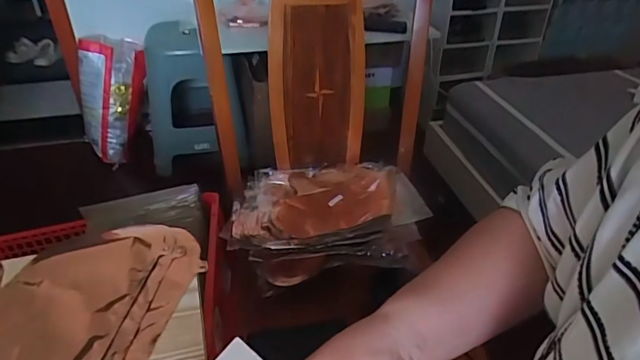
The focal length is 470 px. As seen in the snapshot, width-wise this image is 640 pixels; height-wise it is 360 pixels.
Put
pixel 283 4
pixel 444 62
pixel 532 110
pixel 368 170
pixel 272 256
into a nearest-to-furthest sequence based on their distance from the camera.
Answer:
pixel 272 256
pixel 283 4
pixel 368 170
pixel 532 110
pixel 444 62

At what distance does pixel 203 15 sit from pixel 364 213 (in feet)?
1.443

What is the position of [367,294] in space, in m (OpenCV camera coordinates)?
(0.080, 0.196, 0.800)

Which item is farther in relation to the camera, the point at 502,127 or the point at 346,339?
the point at 502,127

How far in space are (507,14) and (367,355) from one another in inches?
95.56

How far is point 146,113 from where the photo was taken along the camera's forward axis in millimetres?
2438

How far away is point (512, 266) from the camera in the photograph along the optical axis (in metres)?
0.366

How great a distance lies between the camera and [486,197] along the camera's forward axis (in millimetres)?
2076

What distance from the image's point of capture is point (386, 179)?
939 millimetres

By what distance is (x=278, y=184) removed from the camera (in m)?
0.965

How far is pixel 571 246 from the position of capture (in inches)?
12.17

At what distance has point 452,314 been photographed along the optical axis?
35.1cm

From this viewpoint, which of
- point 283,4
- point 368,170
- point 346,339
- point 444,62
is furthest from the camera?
point 444,62

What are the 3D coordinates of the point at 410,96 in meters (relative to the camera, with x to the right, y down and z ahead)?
(0.191, -0.177, 0.990)

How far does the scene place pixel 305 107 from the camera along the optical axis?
0.970 m

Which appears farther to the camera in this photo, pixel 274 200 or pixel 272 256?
pixel 274 200

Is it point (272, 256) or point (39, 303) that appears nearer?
point (39, 303)

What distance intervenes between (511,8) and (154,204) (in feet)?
7.169

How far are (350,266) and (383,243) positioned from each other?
70 millimetres

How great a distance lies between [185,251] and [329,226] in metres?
0.403

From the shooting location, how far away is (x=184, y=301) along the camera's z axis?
0.417 m

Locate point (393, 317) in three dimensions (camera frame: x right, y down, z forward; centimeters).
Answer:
(5.2, 9.8, 33.4)

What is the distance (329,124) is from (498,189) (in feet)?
4.084
